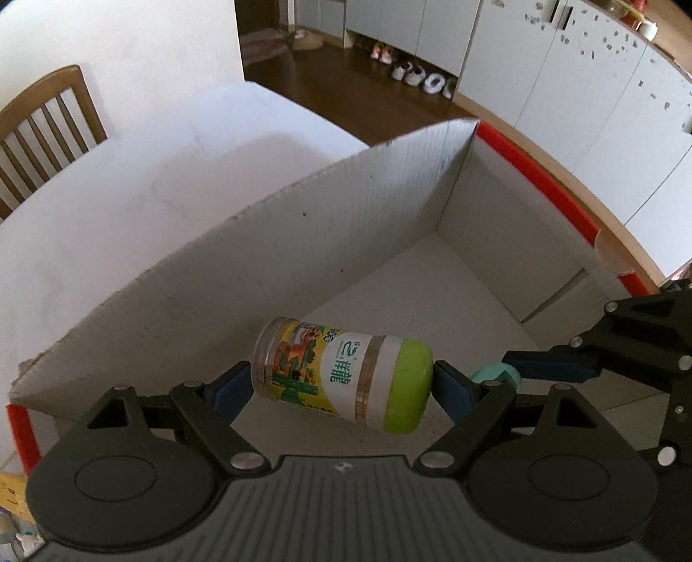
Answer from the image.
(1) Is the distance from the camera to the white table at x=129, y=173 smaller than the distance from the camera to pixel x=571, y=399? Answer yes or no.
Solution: no
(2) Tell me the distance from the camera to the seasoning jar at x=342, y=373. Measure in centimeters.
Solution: ~13.1 cm
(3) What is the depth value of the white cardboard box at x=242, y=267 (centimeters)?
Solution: ~13.3 cm
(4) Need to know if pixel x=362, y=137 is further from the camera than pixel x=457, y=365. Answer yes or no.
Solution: yes
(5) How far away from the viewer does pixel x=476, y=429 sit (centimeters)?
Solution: ~7.0 cm
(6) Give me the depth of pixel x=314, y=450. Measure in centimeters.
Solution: ~17.0 cm
